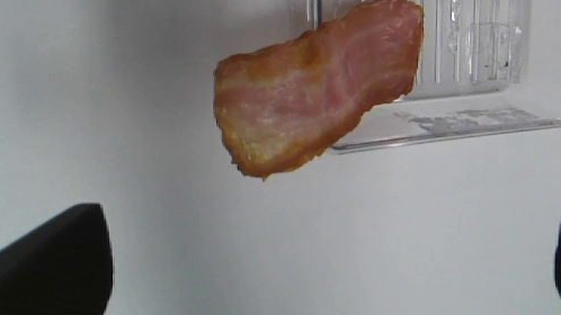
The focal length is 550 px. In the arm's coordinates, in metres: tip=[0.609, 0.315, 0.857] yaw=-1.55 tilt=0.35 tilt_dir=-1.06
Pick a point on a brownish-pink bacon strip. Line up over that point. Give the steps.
Brownish-pink bacon strip: at (318, 83)
Where the gripper would land: (269, 152)
Gap right in the picture ≈ 0.020 m
Gap up in the picture ≈ 0.020 m
Picture right, in the arm's axes = (cos(yaw), sin(yaw)) = (cos(-1.55), sin(-1.55)) = (0.021, -1.000)
Picture up, in the arm's axes = (-sin(yaw), cos(yaw)) = (1.000, 0.021)
Move = gap right * picture right + gap up * picture up = 0.020 * (0.021, -1.000) + 0.020 * (1.000, 0.021) = (0.020, -0.020) m
Goal = tip + move = (0.609, 0.315) + (0.020, -0.020) = (0.629, 0.295) m
Distance to move = sqrt(0.020^2 + (-0.020)^2) = 0.028 m
Lined up before the move (within 0.02 m)? 0.028 >= 0.02, so no
